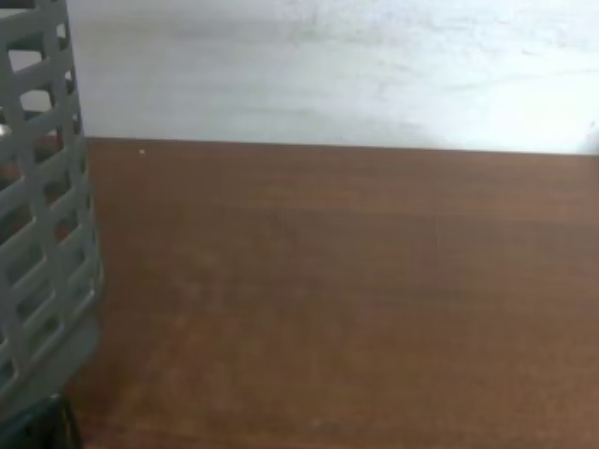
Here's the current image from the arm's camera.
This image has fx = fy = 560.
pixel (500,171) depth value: 55.0 centimeters
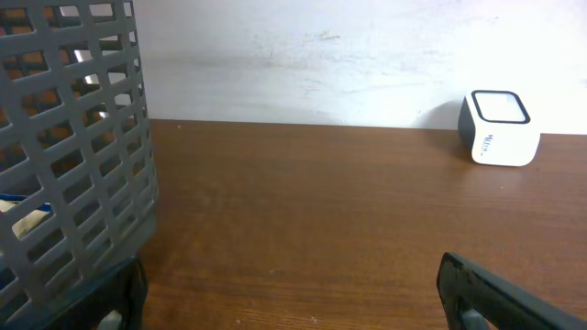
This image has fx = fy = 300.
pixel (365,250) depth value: 32.5 centimeters
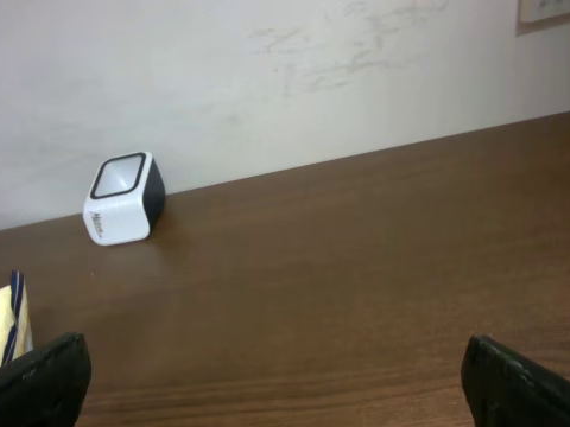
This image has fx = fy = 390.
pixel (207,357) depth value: 32.1 centimeters
